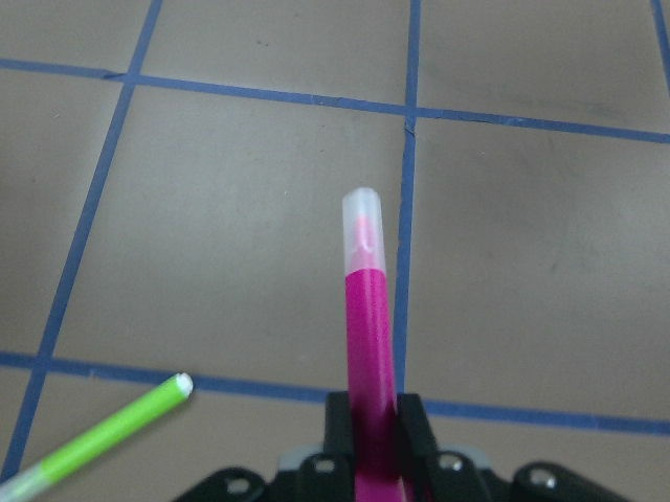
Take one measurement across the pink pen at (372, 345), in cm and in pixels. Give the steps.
True span ≈ 1.4 cm
Edges: (348, 347), (391, 344)
Span in pixels = √((391 − 348)² + (347 − 344)²) = 43 px
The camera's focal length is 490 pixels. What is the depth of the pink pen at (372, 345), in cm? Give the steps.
Depth = focal length × true span ÷ span in pixels = 490 × 1.4 ÷ 43 = 16.0 cm
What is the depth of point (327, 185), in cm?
38.6
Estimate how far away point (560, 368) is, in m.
0.34
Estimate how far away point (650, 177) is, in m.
0.40
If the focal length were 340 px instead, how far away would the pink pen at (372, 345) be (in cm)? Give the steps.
Depth = focal length × true span ÷ span in pixels = 340 × 1.4 ÷ 43 = 11.1 cm
